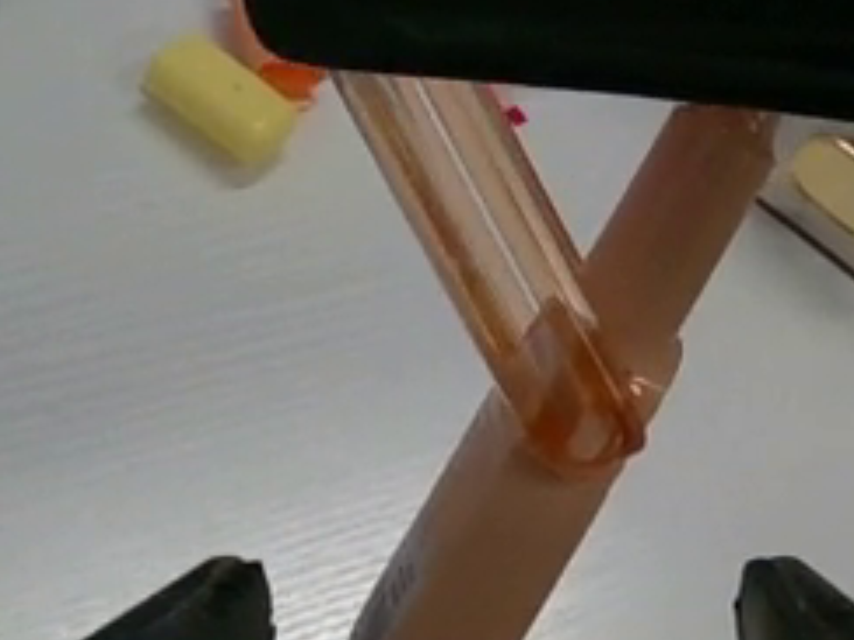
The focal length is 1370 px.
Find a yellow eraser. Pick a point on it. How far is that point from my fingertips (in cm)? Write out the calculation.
Where the fingertips would meet: at (498, 581), depth ≈ 14.9 cm
Yellow eraser: at (197, 78), depth ≈ 37.9 cm
Ahead = object depth − fingertip depth = 37.9 − 14.9 = 23.0 cm
Right of the fingertips ≈ -9.3 cm
Down from the fingertips ≈ -11.5 cm
Total distance = √(ahead² + right² + down²) = √(23.0² + (-9.3)² + (-11.5)²) = 27.3 cm
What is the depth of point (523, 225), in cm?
11.7
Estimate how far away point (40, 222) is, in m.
0.356
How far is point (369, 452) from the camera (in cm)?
35.7
